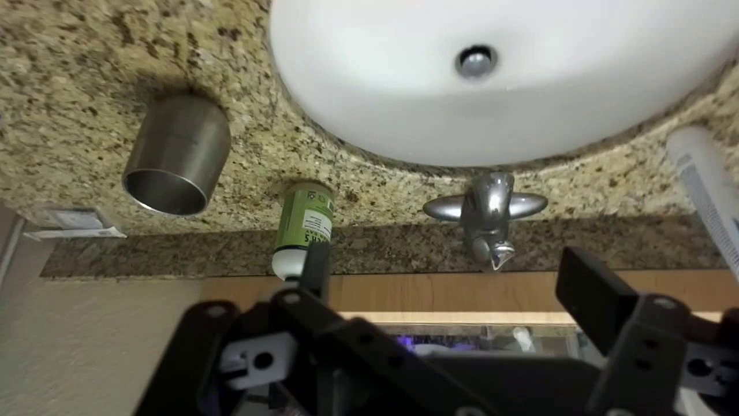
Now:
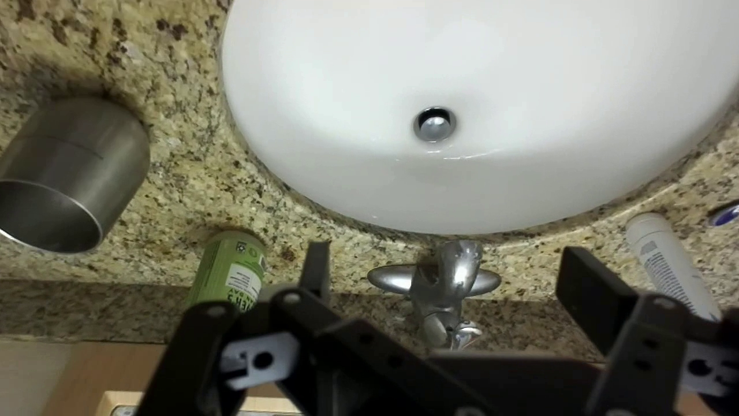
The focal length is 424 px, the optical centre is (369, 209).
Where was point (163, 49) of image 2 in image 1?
[226, 50]
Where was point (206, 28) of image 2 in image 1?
[255, 28]
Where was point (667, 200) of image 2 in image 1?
[706, 111]
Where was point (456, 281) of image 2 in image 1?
[491, 208]
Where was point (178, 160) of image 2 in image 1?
[251, 132]
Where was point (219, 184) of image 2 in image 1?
[286, 146]
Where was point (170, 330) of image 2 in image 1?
[269, 265]
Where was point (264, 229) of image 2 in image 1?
[329, 178]
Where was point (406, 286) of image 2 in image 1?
[457, 215]
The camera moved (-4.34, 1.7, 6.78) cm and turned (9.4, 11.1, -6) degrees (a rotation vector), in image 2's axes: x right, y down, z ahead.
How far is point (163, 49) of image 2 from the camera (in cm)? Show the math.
Same point in image 1: (226, 50)
Lens distortion: small
With the camera's turn undone = (226, 50) rotated by (-9.4, -11.1, 6) degrees = (152, 97)
Shift in y = 97 − 49 = 48 px
Pixels from centre = 97 − 209 = -112 px
Depth = (focal length × move down − pixels from centre × move ahead) ÷ shift = (424 × 1.7 − (-112) × 6.78) ÷ 48 = (720.8 − (-759.36)) ÷ 48 = 1480.16 ÷ 48 = 30.8 cm
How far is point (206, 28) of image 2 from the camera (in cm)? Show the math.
Same point in image 1: (255, 28)
Lens distortion: small
With the camera's turn undone = (255, 28) rotated by (-9.4, -11.1, 6) degrees = (187, 81)
Shift in y = 81 − 28 = 53 px
Pixels from centre = 81 − 209 = -128 px
Depth = (focal length × move down − pixels from centre × move ahead) ÷ shift = (424 × 1.7 − (-128) × 6.78) ÷ 53 = (720.8 − (-867.84)) ÷ 53 = 1588.64 ÷ 53 = 30.0 cm
